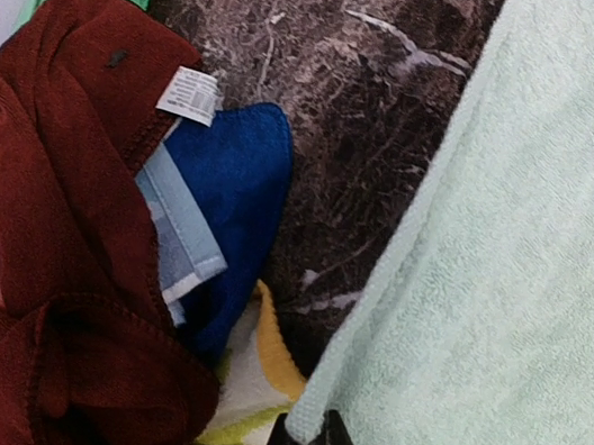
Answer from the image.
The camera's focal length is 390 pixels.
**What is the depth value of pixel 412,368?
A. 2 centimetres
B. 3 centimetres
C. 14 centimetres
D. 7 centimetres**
C

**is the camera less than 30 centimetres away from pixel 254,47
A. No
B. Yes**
B

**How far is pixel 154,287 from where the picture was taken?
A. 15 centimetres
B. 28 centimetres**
A

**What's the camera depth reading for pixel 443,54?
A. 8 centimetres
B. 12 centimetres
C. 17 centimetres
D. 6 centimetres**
C

